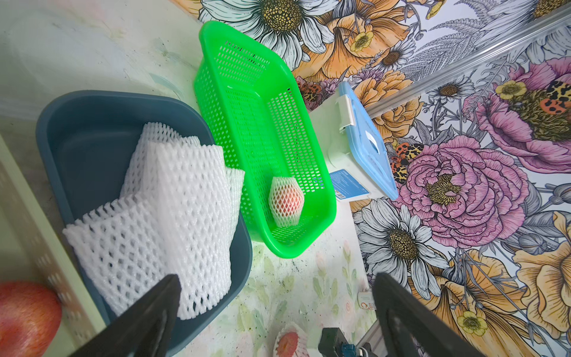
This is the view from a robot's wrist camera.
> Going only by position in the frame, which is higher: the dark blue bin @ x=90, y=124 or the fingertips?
the dark blue bin @ x=90, y=124
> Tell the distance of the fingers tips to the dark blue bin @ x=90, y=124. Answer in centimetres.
26.2
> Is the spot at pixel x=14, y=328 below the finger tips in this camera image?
yes
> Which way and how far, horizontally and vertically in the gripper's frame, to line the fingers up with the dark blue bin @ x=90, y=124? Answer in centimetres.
20.8 left, 3.3 up
